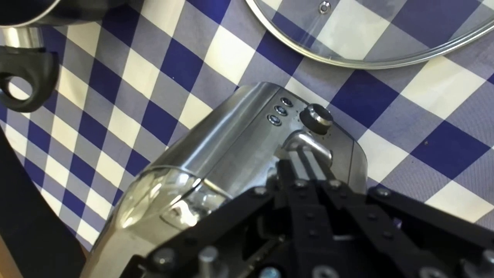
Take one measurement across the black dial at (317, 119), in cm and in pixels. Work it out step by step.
True size ≈ 2.6 cm
Edges: (305, 108), (329, 129)
Size in the image = sqrt((329 - 305)^2 + (129 - 108)^2) = 32 px
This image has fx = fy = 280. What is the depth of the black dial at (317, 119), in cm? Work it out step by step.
Depth = focal length * true size / size in the image = 280 * 2.6 / 32 = 22.8 cm
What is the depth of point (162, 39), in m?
0.31
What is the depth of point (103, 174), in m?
0.43
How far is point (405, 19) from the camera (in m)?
0.23
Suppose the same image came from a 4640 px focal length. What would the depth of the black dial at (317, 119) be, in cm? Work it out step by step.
Depth = focal length * true size / size in the image = 4640 * 2.6 / 32 = 377.0 cm
